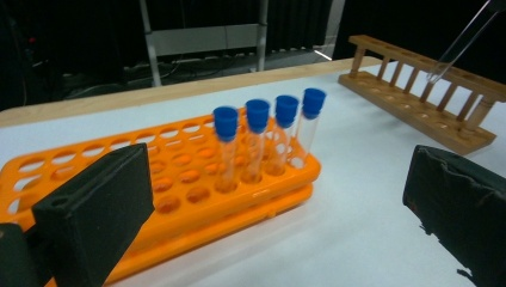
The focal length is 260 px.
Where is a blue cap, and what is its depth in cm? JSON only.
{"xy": [226, 114], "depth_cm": 16.5}
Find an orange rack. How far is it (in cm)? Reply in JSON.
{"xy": [199, 214], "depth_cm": 18.3}
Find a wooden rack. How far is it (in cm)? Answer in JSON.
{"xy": [454, 129], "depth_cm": 35.2}
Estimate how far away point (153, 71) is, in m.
1.61
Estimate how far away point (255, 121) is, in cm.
16.8
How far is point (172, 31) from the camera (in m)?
1.55
